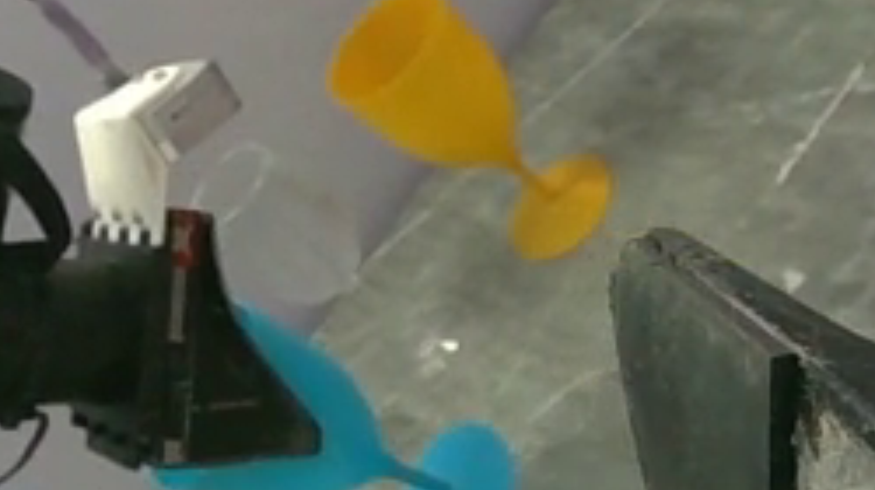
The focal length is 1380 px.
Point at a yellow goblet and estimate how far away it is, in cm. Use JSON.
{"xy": [414, 75], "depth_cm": 72.9}
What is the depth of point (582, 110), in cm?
88.0
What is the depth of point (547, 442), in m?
0.73
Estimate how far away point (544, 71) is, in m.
0.94
